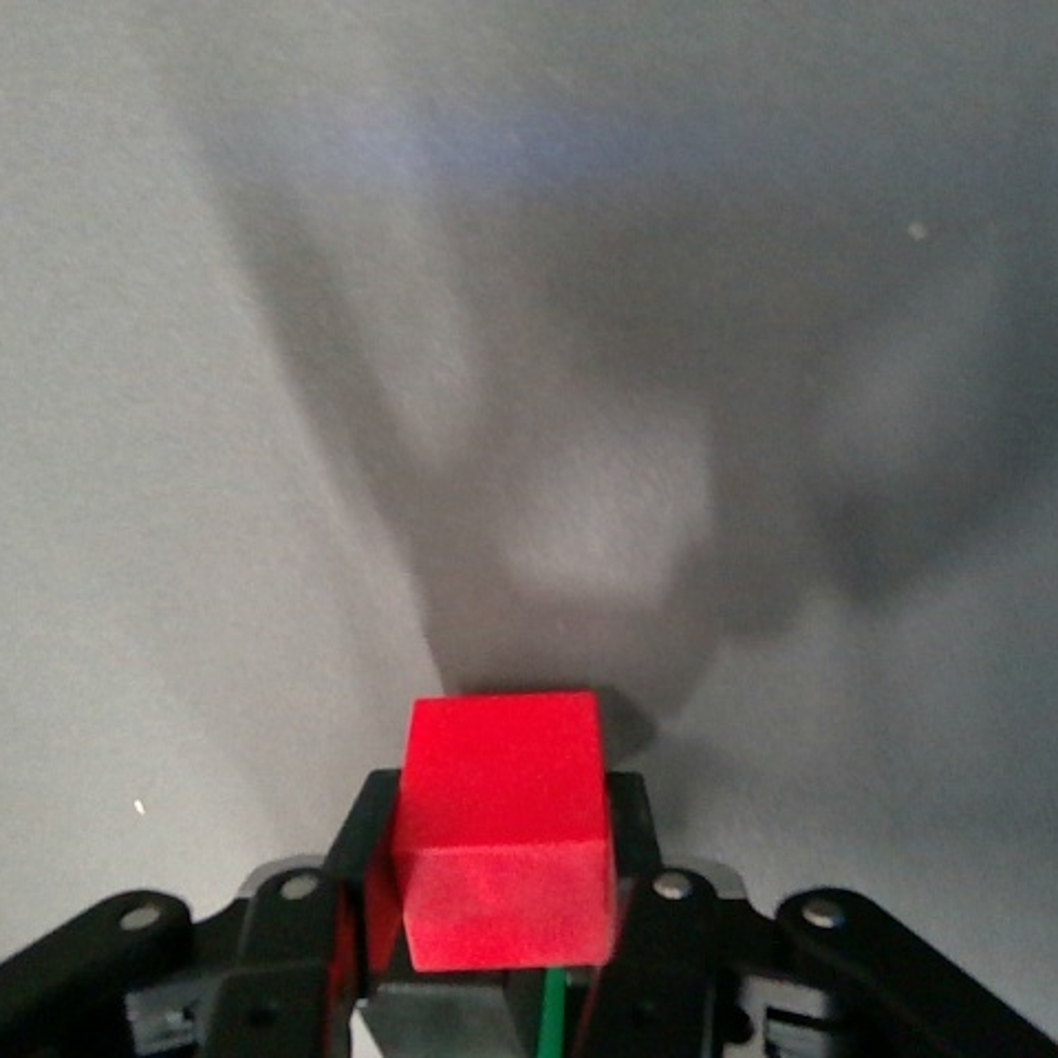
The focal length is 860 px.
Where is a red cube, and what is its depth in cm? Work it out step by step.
Position in the image: (501, 843)
Edge pixels: (496, 697), (508, 966)
Span in pixels = sqrt((508 - 496)^2 + (966 - 697)^2) = 269 px
Physical span ≈ 4.5 cm
Distance = focal length * physical span / span in pixels = 860 * 4.5 / 269 = 14.4 cm
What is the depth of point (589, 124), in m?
0.11
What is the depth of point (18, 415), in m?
0.15
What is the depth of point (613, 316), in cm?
12.3
